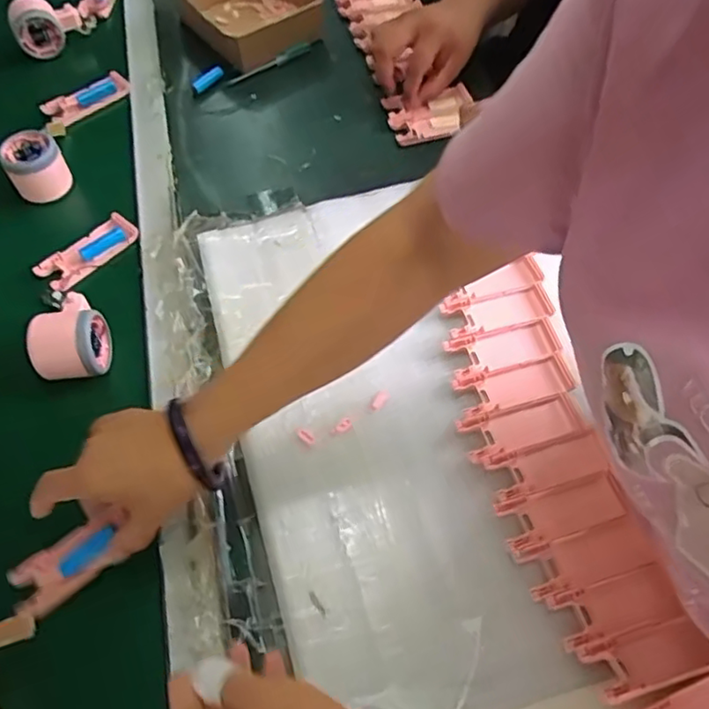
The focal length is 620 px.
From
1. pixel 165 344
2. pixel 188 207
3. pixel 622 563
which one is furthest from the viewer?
pixel 188 207

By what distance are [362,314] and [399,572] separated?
0.203 metres

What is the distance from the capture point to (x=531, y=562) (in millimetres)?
466

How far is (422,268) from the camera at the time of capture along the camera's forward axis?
0.403 meters

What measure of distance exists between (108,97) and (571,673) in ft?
2.598

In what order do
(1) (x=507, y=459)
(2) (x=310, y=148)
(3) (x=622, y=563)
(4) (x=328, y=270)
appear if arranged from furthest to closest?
1. (2) (x=310, y=148)
2. (1) (x=507, y=459)
3. (3) (x=622, y=563)
4. (4) (x=328, y=270)

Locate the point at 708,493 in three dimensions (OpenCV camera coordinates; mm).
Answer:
(161, 64, 277)

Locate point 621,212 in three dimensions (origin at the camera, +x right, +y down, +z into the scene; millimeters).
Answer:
(111, -59, 261)

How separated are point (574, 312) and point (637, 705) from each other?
0.904 feet

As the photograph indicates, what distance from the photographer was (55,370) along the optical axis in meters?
0.544

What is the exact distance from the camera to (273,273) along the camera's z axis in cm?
61.2

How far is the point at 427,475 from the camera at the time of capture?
511 mm

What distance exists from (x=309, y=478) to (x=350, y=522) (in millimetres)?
50

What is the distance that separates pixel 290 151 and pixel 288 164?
0.079 feet

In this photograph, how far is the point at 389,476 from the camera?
50.9 centimetres

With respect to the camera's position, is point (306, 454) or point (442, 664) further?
point (306, 454)

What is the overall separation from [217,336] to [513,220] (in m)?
0.331

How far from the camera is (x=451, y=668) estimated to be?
422 millimetres

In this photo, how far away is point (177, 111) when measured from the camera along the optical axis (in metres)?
0.776

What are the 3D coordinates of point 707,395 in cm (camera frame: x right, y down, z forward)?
(14.2, 1.7, 24.8)

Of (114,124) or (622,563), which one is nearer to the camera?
(622,563)

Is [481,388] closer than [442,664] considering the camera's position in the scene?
No

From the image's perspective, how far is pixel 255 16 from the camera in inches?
35.50
